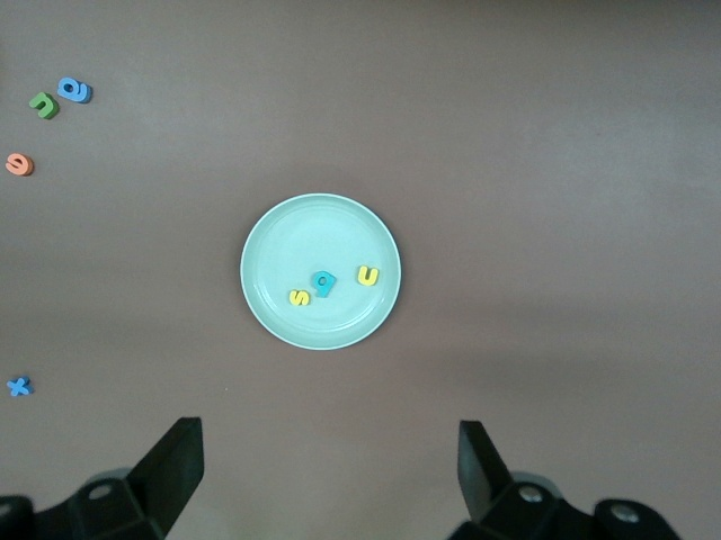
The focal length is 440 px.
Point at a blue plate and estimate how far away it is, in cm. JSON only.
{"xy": [313, 233], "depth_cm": 55.1}
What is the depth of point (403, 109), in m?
0.529
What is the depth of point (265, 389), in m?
0.595
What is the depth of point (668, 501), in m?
0.623
